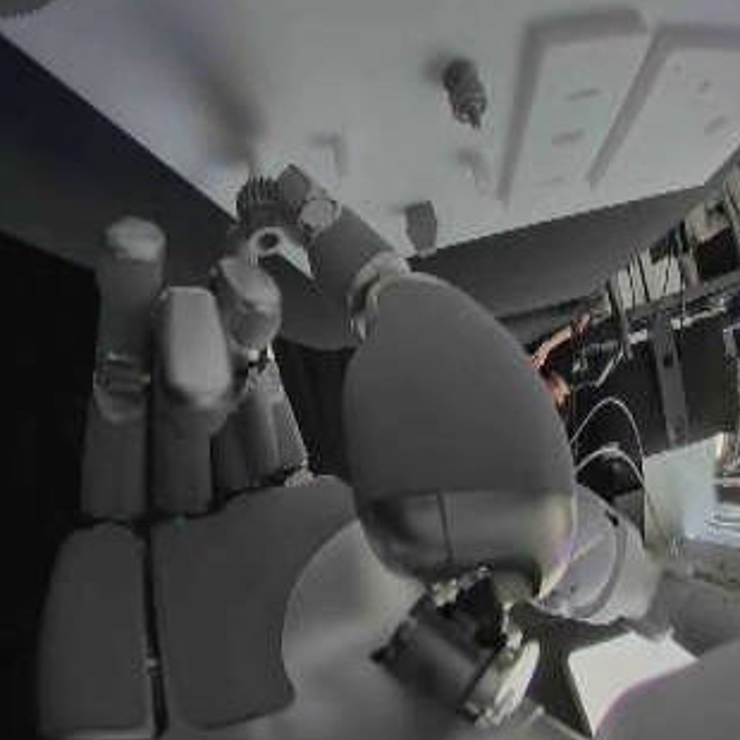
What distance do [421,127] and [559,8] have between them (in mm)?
71

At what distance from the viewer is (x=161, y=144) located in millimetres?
100

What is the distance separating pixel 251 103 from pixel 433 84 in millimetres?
71

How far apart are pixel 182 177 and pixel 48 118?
7.0 cm

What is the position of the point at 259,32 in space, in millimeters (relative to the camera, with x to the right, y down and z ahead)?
(-31, -81, 70)

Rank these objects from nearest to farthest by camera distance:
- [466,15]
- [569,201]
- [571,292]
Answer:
[466,15] → [569,201] → [571,292]

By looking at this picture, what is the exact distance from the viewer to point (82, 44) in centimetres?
4.8

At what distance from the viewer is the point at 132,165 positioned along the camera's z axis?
0.109 m

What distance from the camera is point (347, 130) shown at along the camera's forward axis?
120mm

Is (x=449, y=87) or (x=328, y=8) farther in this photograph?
(x=449, y=87)

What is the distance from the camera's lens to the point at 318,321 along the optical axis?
0.464 m

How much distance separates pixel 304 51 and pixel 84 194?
0.137 m

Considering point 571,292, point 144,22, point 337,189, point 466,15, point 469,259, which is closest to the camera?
point 144,22

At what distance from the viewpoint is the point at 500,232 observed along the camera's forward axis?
0.249 m

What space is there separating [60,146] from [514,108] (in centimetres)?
20.8

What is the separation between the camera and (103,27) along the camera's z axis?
48mm

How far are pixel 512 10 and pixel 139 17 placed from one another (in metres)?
0.119

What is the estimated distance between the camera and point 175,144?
0.102m

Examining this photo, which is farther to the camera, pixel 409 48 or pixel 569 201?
pixel 569 201

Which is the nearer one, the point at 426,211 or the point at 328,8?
the point at 328,8

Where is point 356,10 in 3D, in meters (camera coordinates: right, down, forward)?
(0.000, -0.085, 0.070)

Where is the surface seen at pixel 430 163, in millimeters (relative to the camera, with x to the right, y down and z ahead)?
(34, -84, 151)

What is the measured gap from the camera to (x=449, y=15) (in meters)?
0.075
